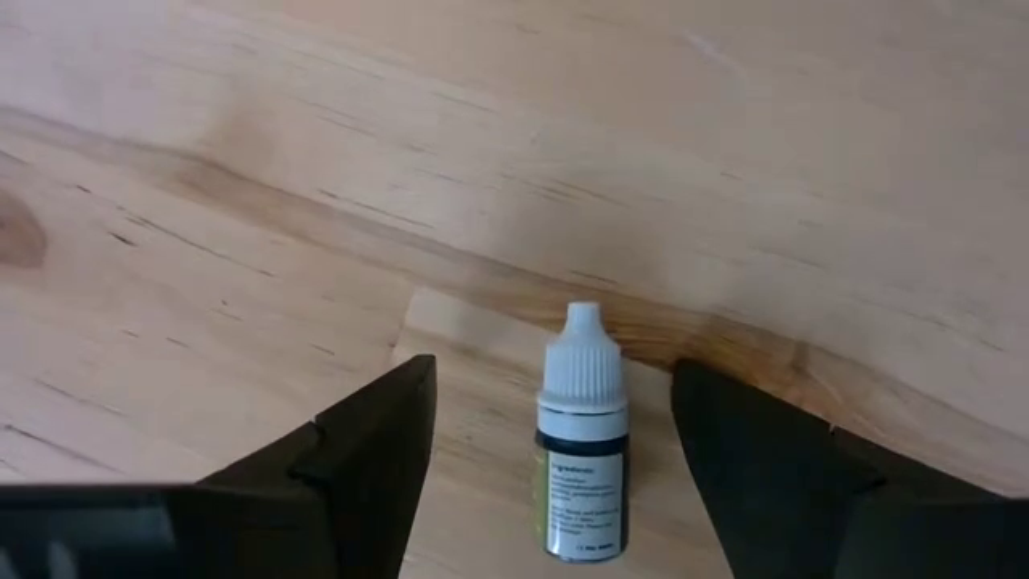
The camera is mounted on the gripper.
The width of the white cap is 1.5cm.
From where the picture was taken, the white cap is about 10.0cm away.
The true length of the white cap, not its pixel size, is 2.2cm.
